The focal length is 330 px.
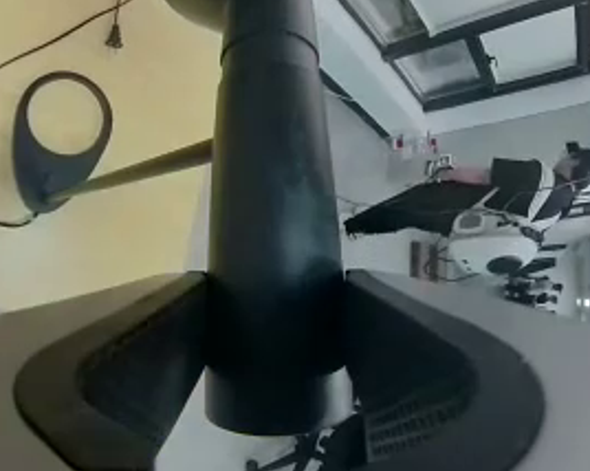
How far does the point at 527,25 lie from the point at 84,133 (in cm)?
264.8

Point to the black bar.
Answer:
[260,108]

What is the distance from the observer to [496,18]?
1671 millimetres

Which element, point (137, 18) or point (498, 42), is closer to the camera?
point (137, 18)

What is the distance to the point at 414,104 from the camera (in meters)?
2.71

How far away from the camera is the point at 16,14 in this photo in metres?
0.31

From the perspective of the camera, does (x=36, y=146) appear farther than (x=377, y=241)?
No

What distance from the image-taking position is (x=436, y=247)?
12.434 ft

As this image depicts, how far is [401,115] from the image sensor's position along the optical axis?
101.97 inches

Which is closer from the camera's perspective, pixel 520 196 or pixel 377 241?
pixel 520 196

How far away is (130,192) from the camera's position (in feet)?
1.66

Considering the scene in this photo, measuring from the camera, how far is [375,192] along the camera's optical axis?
2881mm

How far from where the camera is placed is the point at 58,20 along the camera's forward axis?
1.190ft

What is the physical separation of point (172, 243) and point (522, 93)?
298.2 centimetres

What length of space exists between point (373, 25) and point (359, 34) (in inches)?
6.62

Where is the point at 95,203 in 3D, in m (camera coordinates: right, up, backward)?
(-0.300, 0.032, -0.462)

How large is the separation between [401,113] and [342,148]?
636 mm

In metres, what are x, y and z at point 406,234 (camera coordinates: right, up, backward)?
(1.122, -0.022, -3.404)
